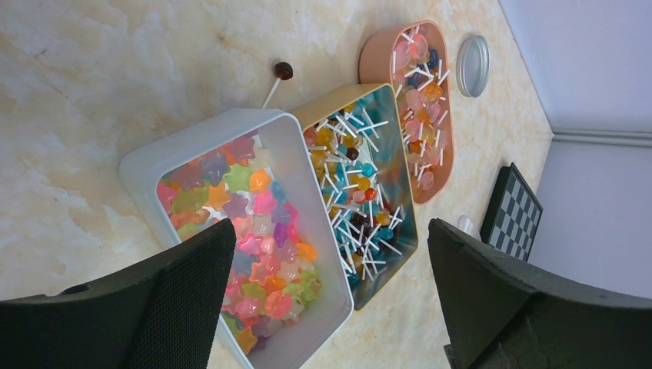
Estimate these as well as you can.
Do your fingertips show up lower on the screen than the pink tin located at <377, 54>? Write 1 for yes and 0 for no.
1.
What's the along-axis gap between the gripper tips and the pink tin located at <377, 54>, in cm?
Approximately 21 centimetres.
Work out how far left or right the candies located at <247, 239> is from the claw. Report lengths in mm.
Should be 67 millimetres left.
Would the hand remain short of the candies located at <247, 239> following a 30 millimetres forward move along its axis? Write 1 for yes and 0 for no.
1
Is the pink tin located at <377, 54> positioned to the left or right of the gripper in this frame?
Confirmed: right.
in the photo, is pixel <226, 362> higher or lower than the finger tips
Pixel <226, 362> is lower in the photo.
